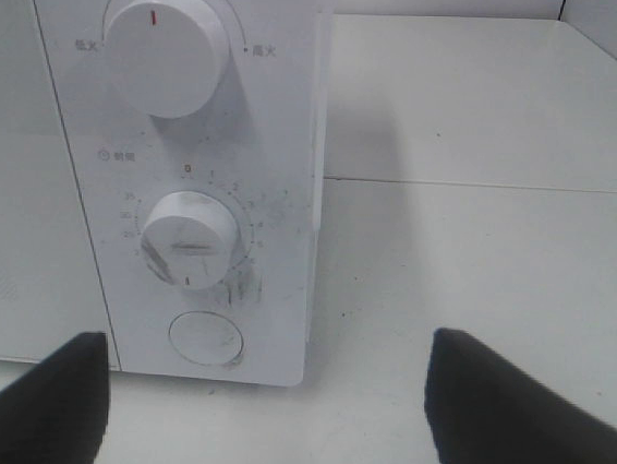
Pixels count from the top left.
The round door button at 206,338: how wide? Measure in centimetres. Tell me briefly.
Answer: My estimate is 3.5 cm.
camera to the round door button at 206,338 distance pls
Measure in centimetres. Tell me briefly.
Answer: Close to 25.7 cm.
